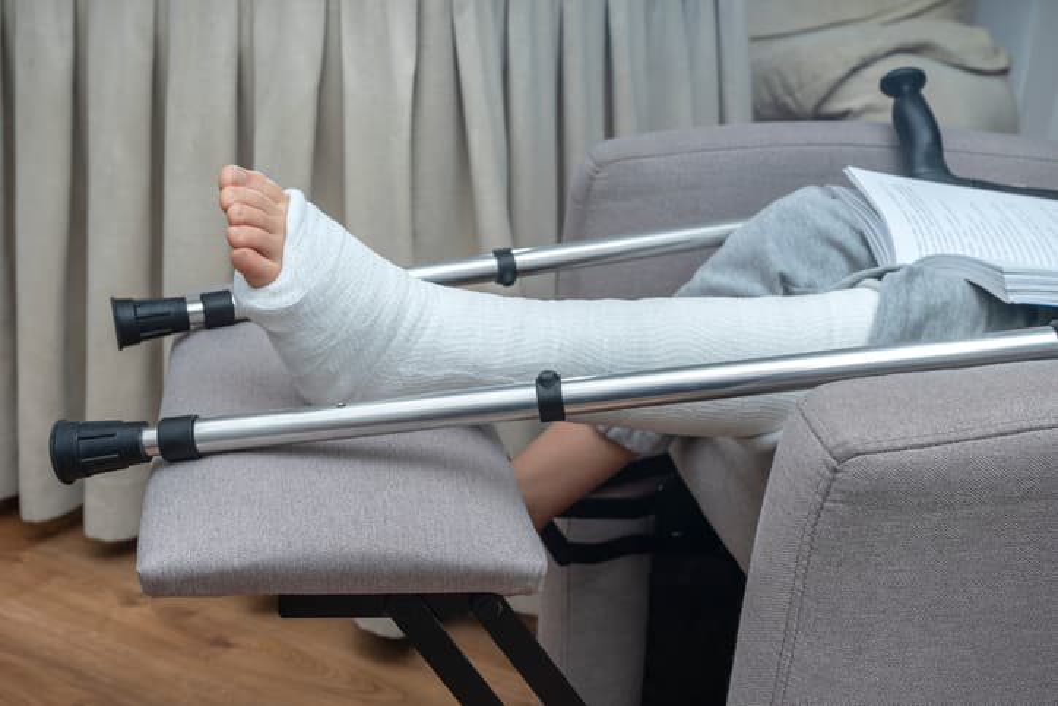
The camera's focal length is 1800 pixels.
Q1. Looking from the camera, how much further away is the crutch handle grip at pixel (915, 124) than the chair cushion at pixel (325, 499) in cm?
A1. by 36.9 cm

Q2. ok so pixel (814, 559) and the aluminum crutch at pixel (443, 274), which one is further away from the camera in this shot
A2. My answer is the aluminum crutch at pixel (443, 274).

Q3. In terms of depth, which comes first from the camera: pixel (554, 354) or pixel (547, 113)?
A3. Looks like pixel (554, 354).

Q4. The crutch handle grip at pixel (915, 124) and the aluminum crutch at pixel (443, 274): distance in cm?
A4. The distance is about 39.9 cm.

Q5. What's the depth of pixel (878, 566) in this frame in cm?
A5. The camera is 98.4 cm from pixel (878, 566).

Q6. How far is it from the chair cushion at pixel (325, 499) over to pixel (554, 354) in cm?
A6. Approximately 18.6 cm.

